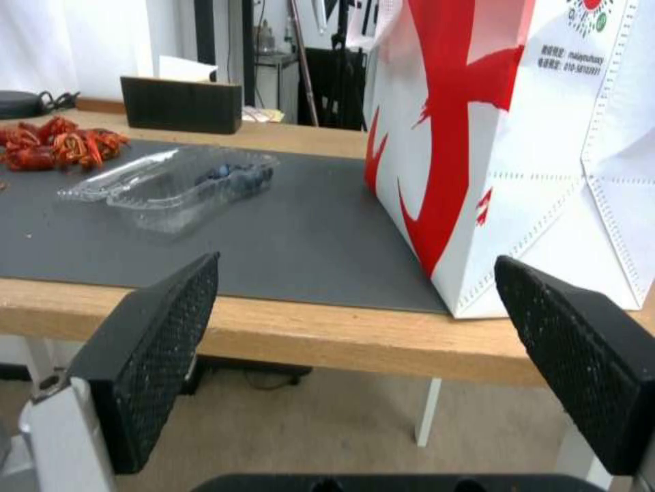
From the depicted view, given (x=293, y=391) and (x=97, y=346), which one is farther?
(x=293, y=391)

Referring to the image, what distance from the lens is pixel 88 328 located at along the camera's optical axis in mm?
258

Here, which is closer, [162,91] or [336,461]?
[162,91]

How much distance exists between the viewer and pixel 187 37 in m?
0.987

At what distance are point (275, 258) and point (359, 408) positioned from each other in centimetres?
97.2

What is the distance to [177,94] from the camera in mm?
683

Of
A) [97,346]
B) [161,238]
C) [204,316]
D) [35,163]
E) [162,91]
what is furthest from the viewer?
[162,91]

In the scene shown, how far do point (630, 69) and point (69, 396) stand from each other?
0.346 meters

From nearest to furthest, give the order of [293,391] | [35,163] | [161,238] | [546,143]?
[546,143] < [161,238] < [35,163] < [293,391]

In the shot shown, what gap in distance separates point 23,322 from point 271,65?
1.708 meters

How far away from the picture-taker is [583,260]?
0.959ft

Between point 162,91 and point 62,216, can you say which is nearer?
point 62,216

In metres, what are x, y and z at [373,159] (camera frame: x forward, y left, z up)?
(0.460, -0.063, 0.093)

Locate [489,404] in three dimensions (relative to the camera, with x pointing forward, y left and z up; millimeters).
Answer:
(1265, -622, -449)

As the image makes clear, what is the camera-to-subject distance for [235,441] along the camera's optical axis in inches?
41.82

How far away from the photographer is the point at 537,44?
0.707ft

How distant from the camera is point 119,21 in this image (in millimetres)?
760

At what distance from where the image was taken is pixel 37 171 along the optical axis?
0.459 m

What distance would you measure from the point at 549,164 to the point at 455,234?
7.9 centimetres

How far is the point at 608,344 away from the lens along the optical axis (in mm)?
75

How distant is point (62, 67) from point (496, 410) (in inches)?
62.53

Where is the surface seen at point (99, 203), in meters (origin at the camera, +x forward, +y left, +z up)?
(0.399, 0.278, 0.041)

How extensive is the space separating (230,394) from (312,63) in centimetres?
205.0
